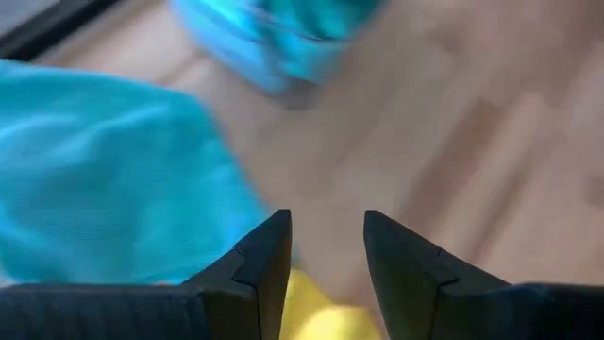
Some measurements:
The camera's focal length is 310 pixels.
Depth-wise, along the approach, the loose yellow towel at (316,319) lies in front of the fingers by 6.9 centimetres.
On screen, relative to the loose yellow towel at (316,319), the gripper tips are higher.
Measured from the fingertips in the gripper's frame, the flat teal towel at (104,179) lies 15.6 centimetres left, 2.5 centimetres down and 10.9 centimetres forward.
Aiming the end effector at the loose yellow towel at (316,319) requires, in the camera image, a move down.
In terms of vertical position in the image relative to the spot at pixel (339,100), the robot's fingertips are further down.
